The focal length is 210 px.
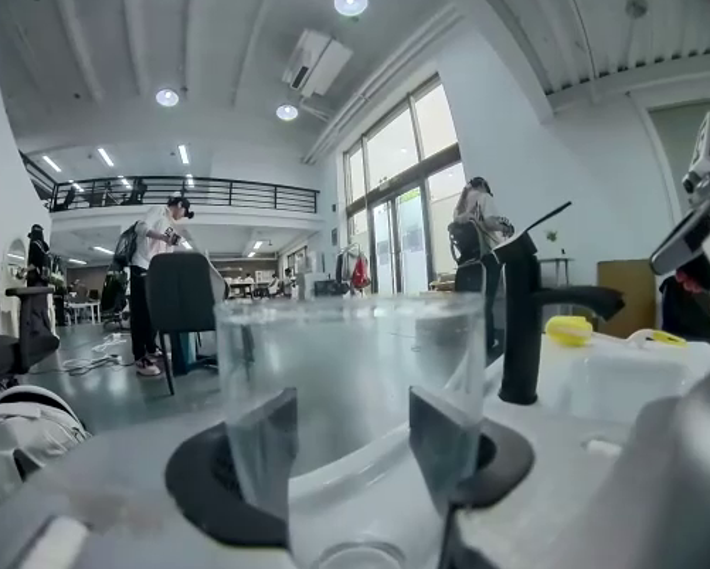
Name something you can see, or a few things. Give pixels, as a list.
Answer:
- cup (347, 396)

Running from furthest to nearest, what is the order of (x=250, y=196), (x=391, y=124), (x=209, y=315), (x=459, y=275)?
(x=250, y=196) → (x=391, y=124) → (x=459, y=275) → (x=209, y=315)

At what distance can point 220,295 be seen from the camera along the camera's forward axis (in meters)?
1.073

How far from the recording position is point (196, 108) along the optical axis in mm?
3948

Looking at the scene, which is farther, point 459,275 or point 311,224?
point 311,224

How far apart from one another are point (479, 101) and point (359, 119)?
9.731 ft

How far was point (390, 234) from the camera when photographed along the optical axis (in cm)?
427.1

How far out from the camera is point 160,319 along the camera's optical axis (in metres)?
0.880

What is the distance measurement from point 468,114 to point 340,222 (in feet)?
12.185

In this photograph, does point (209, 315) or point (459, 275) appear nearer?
point (209, 315)

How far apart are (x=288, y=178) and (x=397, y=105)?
3.561 m

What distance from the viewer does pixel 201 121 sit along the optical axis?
4.165m

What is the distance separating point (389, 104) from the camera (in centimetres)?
370.2

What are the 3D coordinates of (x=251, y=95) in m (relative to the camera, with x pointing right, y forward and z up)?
(-2.654, 4.140, 4.924)

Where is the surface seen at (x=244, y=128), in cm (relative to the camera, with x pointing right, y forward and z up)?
(-308.8, 481.9, 441.7)

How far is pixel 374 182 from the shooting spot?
4.578 meters

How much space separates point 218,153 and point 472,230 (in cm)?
634.2

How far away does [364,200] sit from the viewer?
4815 millimetres
